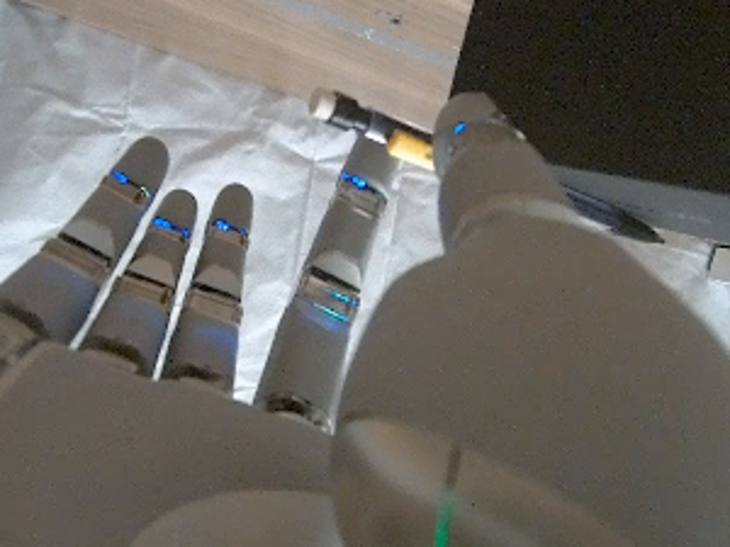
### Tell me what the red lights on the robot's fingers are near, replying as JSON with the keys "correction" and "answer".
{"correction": "The lights on the fingers are blue, not red.", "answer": "They are near the finger joints."}

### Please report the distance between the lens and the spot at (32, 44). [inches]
18.4 inches

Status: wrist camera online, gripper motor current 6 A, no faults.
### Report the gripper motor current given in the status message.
6 A

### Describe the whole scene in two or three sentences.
A grey robotic hand with jointed fingers and small blue lights reaches over a wrinkled white sheet. Near its fingertips is a thin object with white, black and yellow parts, and a dark pointed object shows past the thumb. Behind them are a light wood surface and a large black panel with a grey edge.

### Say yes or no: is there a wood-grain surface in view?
Yes, at the top.

